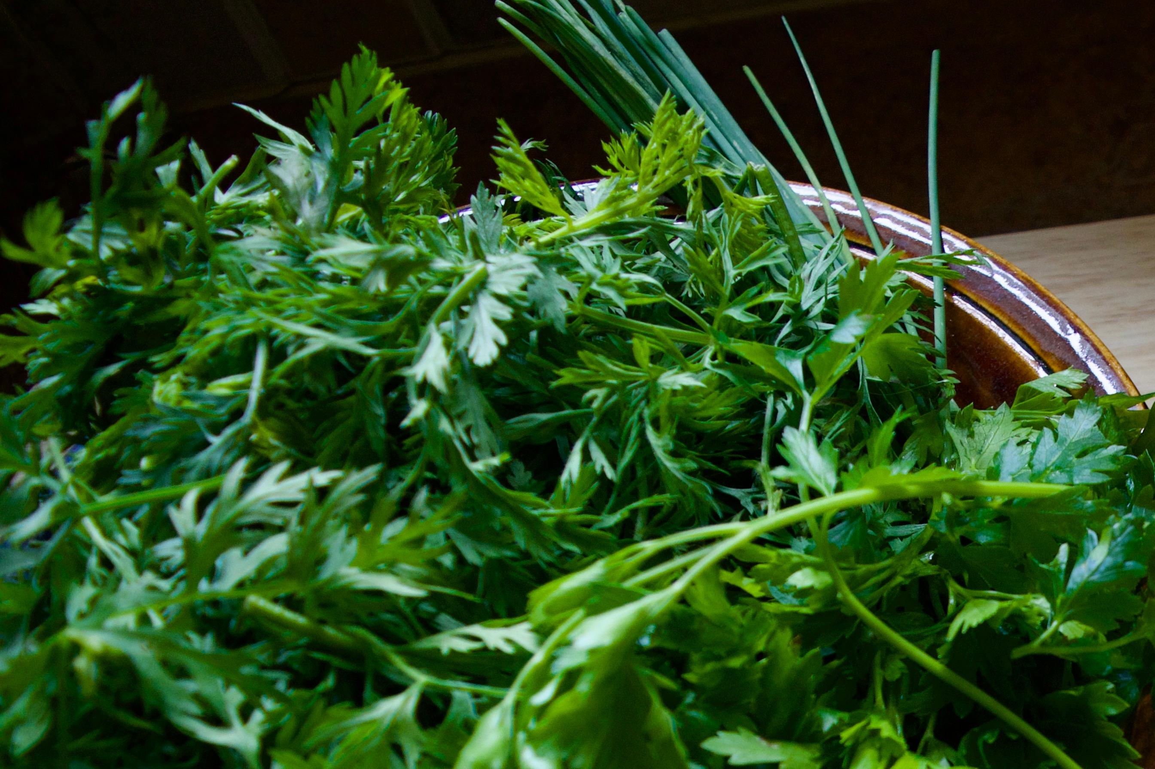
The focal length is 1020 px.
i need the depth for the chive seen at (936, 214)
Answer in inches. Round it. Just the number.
15

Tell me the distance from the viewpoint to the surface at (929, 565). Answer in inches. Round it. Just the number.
11

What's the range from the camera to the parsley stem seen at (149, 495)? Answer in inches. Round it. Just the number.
10

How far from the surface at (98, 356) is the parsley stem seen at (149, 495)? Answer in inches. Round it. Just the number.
3

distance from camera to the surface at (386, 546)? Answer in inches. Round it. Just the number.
9

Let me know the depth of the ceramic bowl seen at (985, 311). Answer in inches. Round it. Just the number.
15

